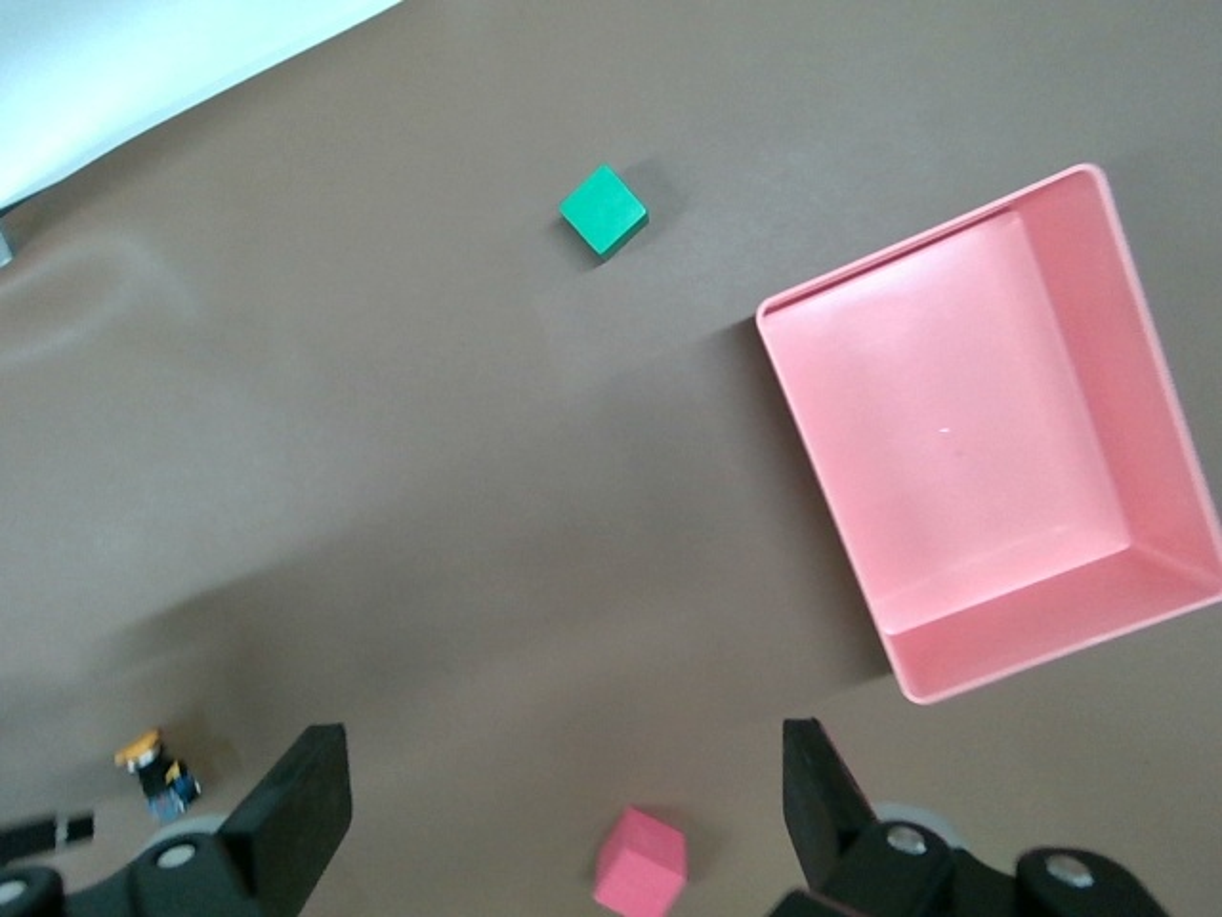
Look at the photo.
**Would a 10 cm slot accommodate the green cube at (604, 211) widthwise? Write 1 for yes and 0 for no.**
1

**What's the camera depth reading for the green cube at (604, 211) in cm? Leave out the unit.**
55.7

